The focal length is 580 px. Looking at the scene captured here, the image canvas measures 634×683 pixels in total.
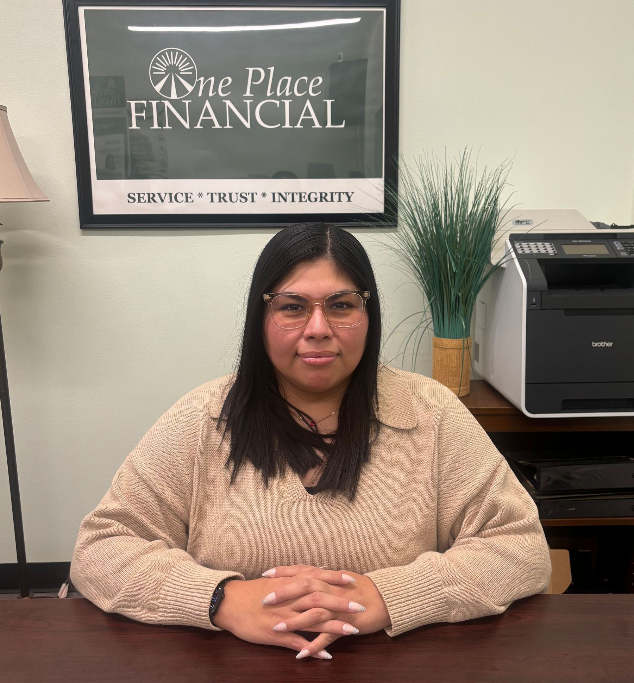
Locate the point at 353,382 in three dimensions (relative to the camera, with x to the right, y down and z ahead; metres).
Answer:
(0.08, 0.08, 1.20)

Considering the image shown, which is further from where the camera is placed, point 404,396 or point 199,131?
point 199,131

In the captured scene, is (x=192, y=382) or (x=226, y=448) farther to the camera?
(x=192, y=382)

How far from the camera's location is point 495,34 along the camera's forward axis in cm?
208

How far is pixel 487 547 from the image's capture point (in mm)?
1011

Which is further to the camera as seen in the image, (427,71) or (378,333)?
(427,71)

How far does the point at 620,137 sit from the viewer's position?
215 centimetres

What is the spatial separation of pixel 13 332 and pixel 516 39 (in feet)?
7.10

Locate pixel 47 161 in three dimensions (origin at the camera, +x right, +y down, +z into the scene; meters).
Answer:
(-0.98, -0.65, 2.13)

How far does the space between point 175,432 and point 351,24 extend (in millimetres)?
1645

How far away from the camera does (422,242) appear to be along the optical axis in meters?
1.89

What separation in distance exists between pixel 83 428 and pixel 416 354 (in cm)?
135

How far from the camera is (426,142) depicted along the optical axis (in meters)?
2.15

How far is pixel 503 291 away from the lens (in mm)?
1844

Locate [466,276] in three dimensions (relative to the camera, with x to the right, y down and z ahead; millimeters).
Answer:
(485, -210, 1877)

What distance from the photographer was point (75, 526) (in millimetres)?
2362

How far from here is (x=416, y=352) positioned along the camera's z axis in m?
2.31

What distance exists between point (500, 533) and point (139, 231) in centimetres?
169

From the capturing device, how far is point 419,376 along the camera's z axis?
1.26 meters

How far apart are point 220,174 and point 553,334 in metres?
1.29

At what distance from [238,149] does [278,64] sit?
0.33 m
